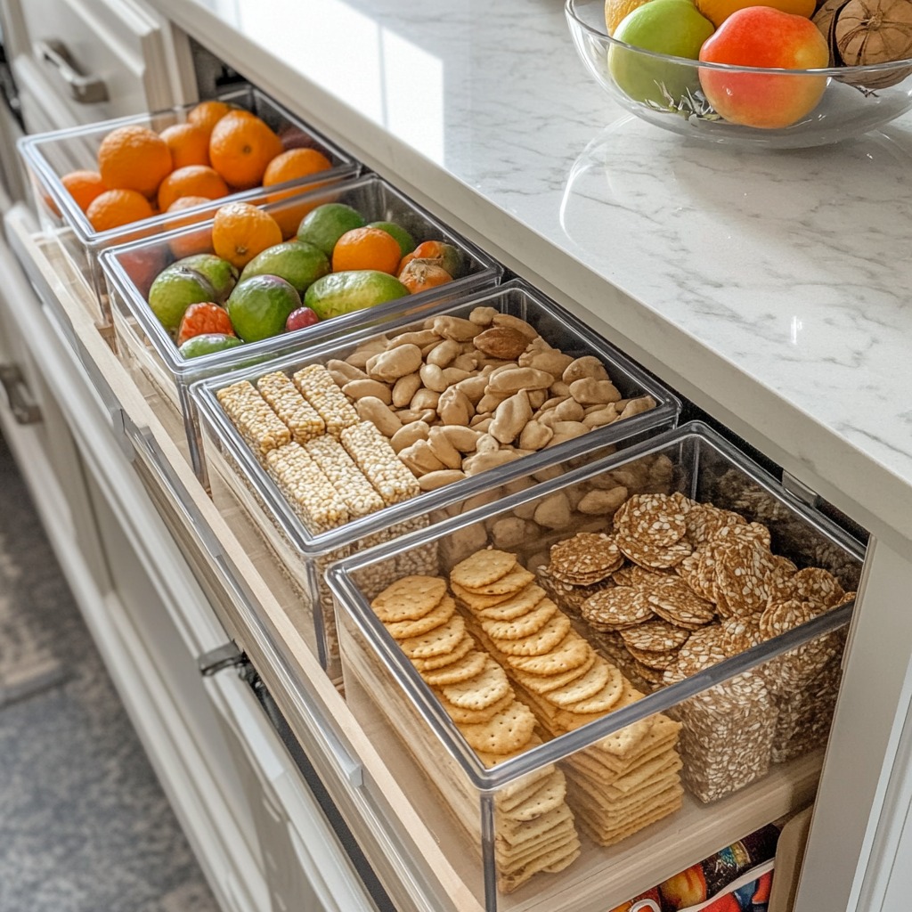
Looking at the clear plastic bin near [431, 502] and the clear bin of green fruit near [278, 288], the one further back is the clear bin of green fruit.
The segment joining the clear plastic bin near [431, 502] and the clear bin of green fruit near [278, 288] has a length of one foot.
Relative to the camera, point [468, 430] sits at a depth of four feet.
